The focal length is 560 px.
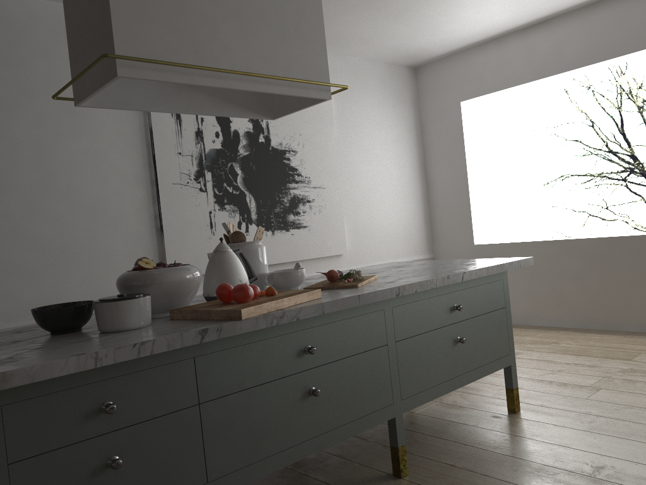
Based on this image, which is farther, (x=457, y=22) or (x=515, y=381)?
(x=457, y=22)

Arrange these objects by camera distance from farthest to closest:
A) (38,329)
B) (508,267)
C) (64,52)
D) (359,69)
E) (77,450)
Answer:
(359,69) > (64,52) > (508,267) > (38,329) > (77,450)

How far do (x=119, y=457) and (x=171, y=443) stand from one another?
0.46 feet

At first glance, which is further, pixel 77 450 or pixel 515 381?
pixel 515 381

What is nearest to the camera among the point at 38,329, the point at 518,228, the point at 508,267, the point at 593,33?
the point at 38,329

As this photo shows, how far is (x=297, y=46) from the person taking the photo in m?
2.21

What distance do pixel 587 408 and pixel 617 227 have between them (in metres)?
2.32

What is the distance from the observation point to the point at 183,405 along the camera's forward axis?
4.97 feet

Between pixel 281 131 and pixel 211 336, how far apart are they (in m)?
2.83

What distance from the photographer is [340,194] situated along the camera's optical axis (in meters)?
4.46

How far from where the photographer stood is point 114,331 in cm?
155

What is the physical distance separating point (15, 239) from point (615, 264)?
392cm

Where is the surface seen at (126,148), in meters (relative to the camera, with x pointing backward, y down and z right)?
(-3.36, -0.57, -1.18)

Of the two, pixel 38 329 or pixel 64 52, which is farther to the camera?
pixel 64 52

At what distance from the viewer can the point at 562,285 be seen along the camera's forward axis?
438 centimetres

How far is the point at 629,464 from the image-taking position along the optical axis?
2.00 m

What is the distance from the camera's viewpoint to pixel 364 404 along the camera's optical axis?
6.45 feet

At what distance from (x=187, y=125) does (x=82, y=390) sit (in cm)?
252

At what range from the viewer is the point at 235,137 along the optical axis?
383 cm

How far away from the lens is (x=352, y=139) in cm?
465

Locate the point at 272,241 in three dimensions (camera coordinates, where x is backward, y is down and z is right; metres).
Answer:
(-4.00, -0.01, -0.36)

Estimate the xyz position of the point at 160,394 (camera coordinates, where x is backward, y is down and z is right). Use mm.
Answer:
(-1473, 399, -428)

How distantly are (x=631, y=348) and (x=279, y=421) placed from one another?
9.12ft
